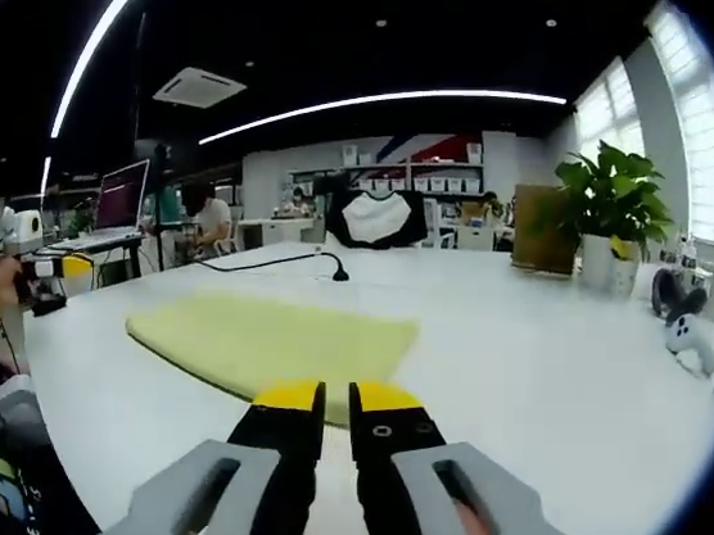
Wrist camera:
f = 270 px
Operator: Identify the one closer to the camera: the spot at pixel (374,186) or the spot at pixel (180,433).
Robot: spot at pixel (180,433)
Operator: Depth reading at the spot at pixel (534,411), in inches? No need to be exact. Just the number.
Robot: 7
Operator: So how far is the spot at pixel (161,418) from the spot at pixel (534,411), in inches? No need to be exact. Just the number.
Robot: 12
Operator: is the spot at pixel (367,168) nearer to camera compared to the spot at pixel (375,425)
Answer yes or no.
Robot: No.
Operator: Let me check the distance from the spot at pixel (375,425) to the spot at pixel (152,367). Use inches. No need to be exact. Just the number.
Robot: 11
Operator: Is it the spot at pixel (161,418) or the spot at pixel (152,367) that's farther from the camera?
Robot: spot at pixel (152,367)
